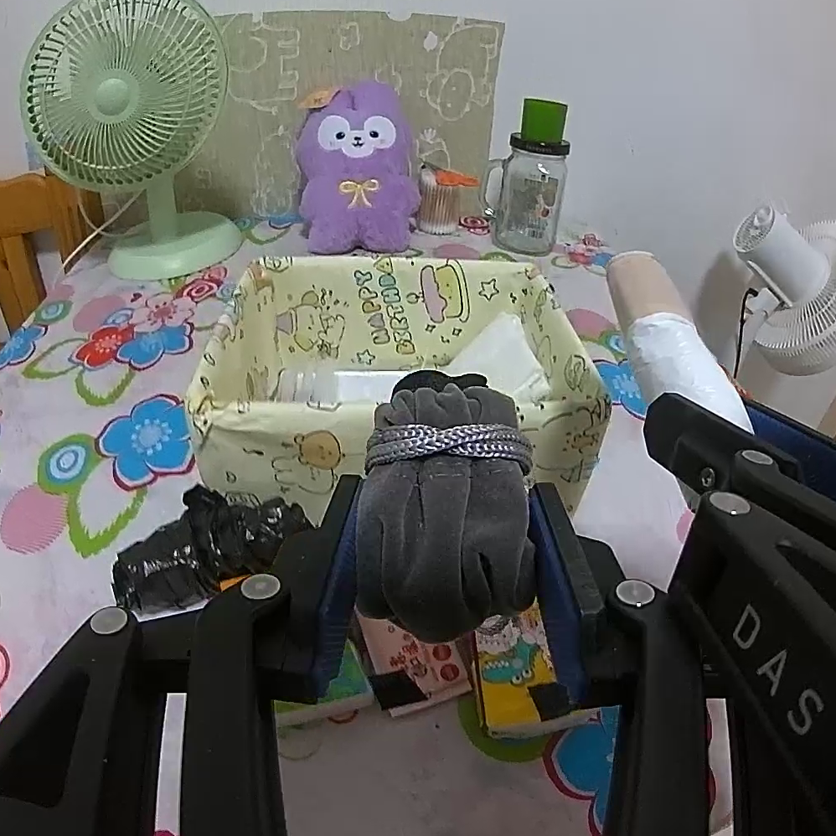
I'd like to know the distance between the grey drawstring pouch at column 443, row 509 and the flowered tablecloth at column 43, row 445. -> Approx. 351 millimeters
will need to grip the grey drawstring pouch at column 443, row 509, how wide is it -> Approx. 35 millimeters
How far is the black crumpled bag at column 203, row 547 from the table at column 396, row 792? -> Approx. 144 millimeters
